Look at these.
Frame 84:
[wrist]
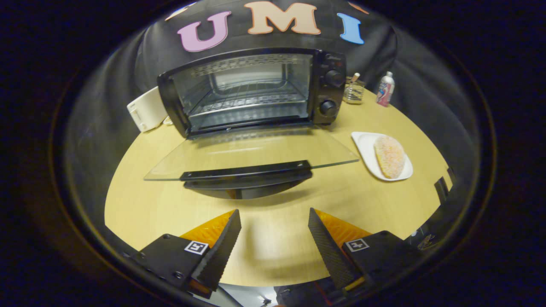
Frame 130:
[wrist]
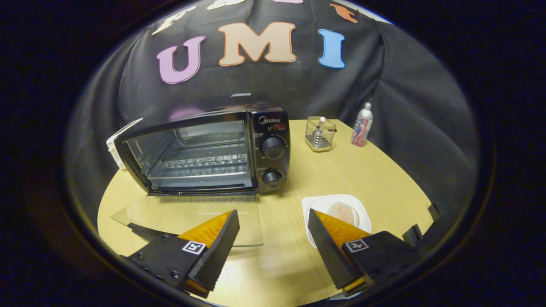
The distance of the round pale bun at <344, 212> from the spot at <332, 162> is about 0.19 m.
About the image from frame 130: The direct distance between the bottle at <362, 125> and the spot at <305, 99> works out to 0.35 m.
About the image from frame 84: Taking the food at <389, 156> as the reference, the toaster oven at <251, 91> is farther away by 0.14 m.
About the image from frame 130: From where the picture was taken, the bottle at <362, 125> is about 0.42 m away.
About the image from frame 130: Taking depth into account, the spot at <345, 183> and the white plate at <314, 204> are 0.12 m apart.
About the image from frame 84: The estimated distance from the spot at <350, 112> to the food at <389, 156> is 0.20 m.
